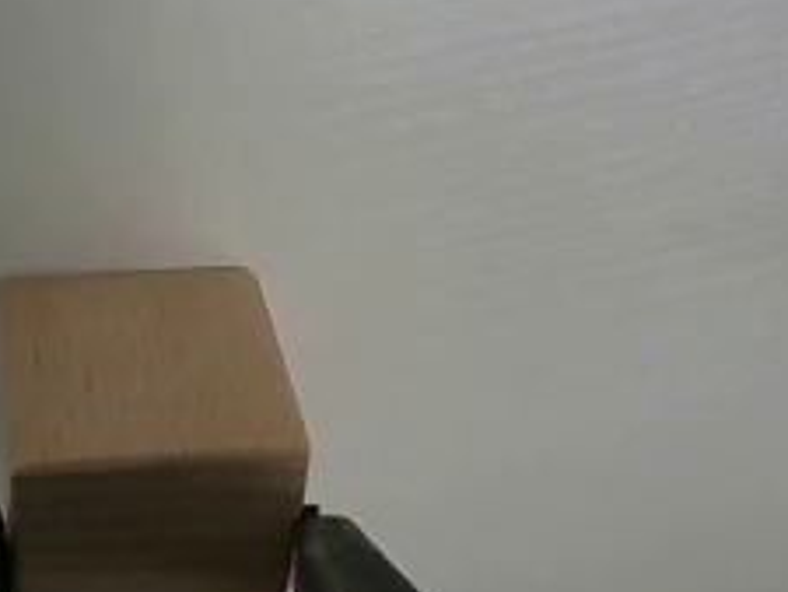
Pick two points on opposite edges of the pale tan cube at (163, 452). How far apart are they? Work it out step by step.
Actual size ≈ 3.0 cm
Endpoints: (3, 464), (311, 442)
Apparent size = √((311 − 3)² + (464 − 442)²) = 309 px
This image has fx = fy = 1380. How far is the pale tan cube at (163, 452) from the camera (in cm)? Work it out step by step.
Depth = focal length × actual size / apparent size = 1380 × 3.0 / 309 = 13.4 cm
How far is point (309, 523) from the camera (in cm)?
13.6
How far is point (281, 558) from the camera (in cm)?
14.5
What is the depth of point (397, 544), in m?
0.195
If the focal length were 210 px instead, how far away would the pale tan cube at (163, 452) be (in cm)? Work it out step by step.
Depth = focal length × actual size / apparent size = 210 × 3.0 / 309 = 2.0 cm
